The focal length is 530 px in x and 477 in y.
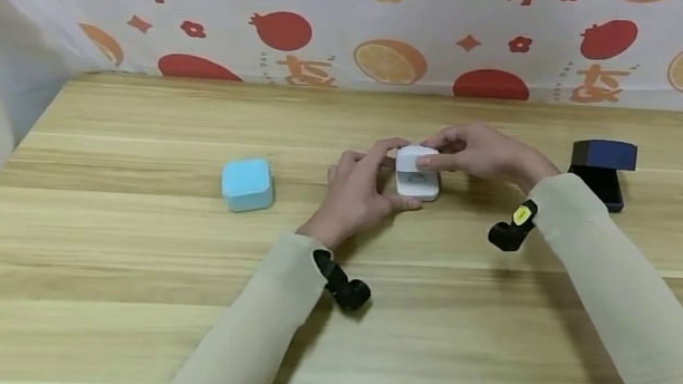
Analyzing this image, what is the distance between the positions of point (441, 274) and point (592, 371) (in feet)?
0.60

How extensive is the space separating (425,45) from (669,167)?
0.39 meters

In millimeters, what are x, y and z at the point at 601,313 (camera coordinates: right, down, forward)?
(216, 114, 429)

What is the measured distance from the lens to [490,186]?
2.145 feet

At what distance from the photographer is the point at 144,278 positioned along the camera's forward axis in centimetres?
59.9

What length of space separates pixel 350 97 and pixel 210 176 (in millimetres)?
228

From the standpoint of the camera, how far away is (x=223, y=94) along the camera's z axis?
2.548ft

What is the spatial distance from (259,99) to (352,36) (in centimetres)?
18.6

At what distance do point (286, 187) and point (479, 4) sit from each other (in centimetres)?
34.1

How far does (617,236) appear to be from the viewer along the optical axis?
17.44 inches

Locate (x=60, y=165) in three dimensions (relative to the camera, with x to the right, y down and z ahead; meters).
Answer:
(-0.335, -0.040, 0.714)

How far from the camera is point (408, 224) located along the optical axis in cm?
63.1

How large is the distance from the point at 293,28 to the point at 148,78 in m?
0.25

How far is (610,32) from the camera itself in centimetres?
60.7

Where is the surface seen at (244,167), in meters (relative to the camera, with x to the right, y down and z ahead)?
(-0.110, -0.034, 0.638)

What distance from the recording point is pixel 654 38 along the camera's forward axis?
614 mm

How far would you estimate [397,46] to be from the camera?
668 mm

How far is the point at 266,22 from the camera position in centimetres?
65.5
